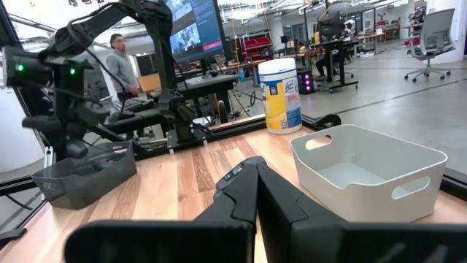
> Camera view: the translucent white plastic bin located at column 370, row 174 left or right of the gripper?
right
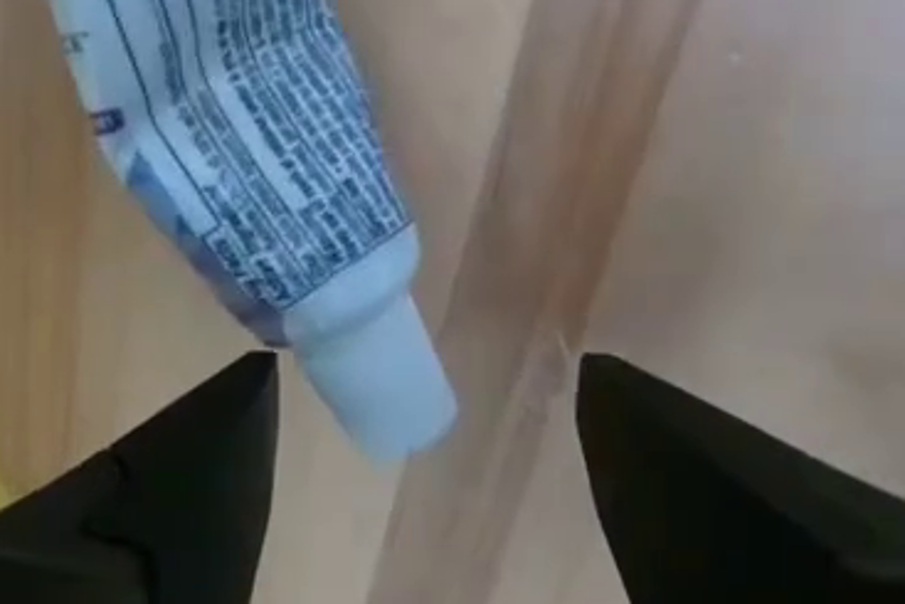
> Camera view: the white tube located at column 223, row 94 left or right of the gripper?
left
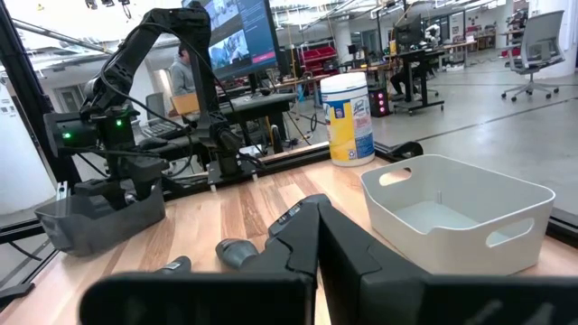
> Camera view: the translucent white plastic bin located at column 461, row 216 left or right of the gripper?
right
